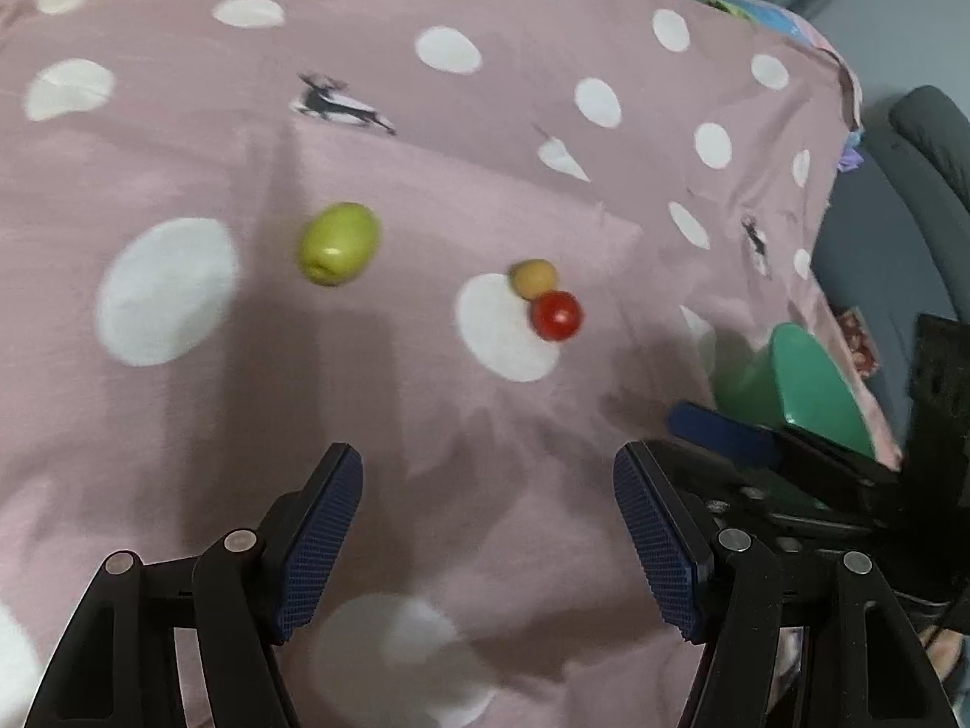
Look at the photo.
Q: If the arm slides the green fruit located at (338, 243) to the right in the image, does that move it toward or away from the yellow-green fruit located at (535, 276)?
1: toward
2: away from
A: 1
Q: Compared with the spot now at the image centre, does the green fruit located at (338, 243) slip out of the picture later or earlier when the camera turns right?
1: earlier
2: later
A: 1
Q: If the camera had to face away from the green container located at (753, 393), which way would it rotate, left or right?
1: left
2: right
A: 1
